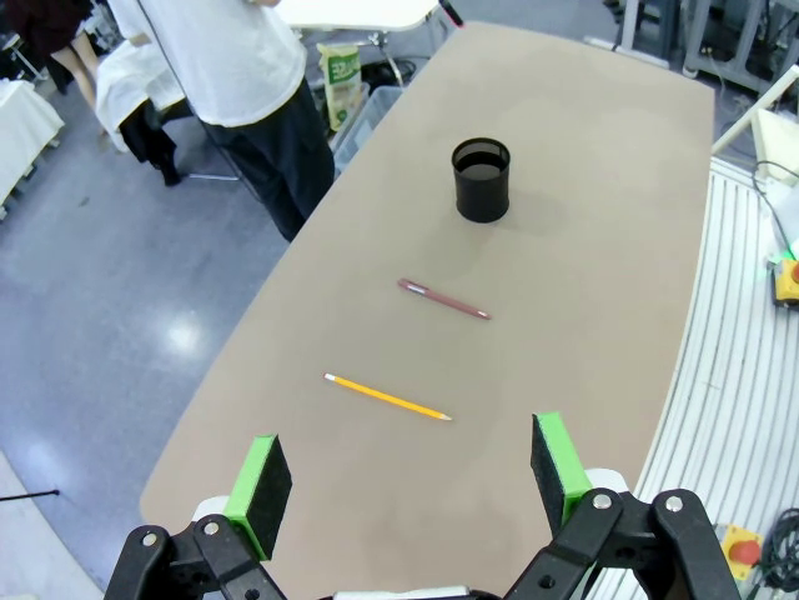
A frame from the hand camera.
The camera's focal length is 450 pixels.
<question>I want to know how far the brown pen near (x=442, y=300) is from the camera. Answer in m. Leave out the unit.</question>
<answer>0.63</answer>
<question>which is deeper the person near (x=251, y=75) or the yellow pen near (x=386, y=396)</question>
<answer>person</answer>
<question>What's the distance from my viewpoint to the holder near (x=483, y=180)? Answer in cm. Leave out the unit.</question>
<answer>58</answer>
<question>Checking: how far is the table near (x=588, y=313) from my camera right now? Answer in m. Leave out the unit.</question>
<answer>0.58</answer>
